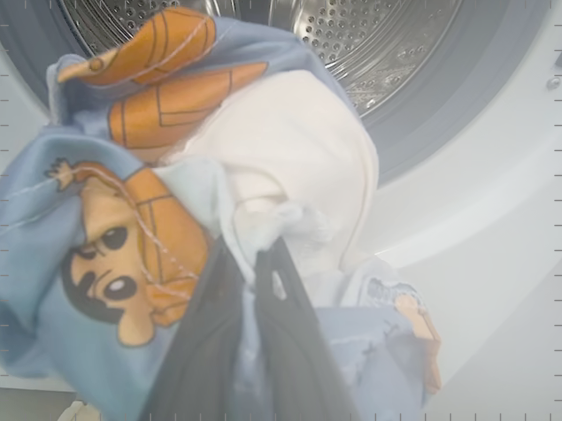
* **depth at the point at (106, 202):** 3.6 inches
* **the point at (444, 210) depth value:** 14.1 inches
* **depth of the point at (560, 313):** 32.0 inches
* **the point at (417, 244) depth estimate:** 14.5 inches
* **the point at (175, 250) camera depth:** 3.5 inches
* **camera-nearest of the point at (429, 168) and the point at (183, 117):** The point at (183, 117)
